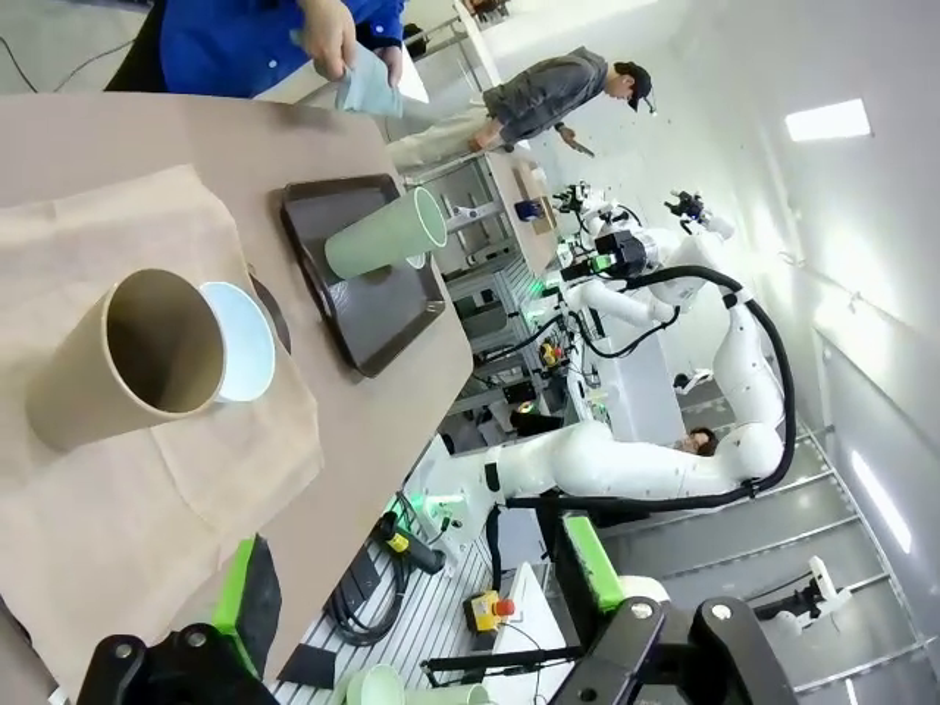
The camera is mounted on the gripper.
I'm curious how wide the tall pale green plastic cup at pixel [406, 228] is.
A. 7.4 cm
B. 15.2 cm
A
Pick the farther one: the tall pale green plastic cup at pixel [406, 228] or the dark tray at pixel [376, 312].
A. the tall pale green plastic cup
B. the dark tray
B
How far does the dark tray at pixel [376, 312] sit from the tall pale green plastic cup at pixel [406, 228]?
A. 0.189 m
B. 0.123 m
A
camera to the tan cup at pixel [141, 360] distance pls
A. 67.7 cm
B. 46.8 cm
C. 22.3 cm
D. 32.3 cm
D
